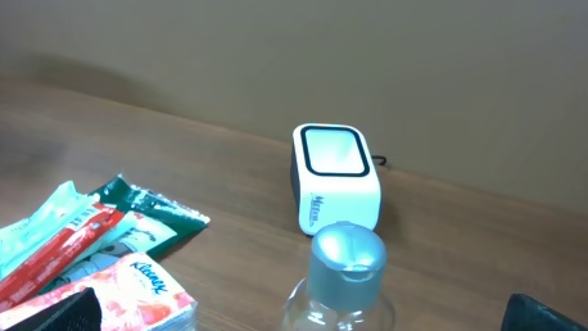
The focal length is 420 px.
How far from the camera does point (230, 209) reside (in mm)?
489

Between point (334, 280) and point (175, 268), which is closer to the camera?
point (334, 280)

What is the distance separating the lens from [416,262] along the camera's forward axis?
1.410ft

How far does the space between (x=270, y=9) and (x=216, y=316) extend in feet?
1.476

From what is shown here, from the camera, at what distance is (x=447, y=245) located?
0.461 m

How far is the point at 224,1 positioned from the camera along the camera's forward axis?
0.639 m

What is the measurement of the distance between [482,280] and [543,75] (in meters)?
0.280

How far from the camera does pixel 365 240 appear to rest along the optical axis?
0.571 ft

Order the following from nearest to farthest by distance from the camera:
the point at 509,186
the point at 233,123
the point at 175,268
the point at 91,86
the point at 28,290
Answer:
1. the point at 28,290
2. the point at 175,268
3. the point at 509,186
4. the point at 233,123
5. the point at 91,86

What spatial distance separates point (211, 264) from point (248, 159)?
23.9 cm

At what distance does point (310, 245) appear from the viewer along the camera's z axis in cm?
44.1

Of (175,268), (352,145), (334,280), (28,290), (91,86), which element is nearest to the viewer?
(334,280)

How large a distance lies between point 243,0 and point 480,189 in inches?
17.68

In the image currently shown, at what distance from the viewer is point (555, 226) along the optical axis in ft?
1.706

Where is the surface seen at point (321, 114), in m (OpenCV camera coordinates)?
(0.044, -0.079, 0.650)

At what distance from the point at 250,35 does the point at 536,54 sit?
15.63 inches

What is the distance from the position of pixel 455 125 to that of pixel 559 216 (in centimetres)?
18.1

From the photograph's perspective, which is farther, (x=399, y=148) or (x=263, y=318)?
(x=399, y=148)

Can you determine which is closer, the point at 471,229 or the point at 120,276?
the point at 120,276

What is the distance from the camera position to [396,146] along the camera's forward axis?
2.046 feet

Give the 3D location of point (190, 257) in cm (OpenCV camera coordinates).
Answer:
(-10.0, 8.9, 40.6)

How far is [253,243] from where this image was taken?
1.424ft

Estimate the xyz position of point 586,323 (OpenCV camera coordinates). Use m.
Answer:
(0.265, 0.144, 0.371)
